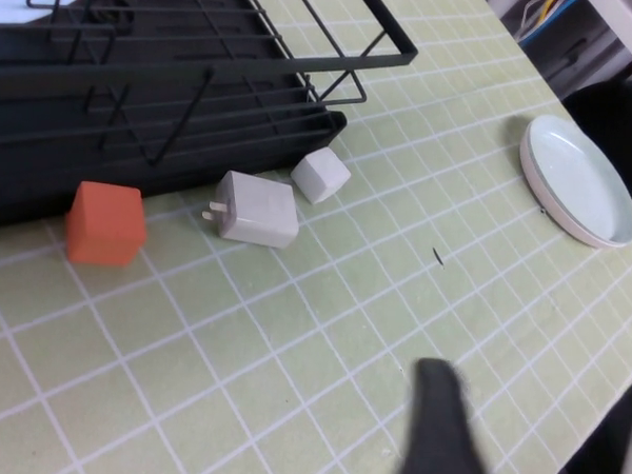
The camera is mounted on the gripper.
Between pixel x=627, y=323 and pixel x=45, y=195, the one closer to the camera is pixel x=45, y=195.
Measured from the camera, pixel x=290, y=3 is 70.9 cm away.
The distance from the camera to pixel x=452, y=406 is 9.1 cm.
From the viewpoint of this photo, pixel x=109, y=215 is 38.4 cm away.
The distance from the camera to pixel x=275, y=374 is 43.2 cm.
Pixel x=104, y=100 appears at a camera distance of 45.1 cm.
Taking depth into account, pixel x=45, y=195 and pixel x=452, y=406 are 34.2 cm apart.
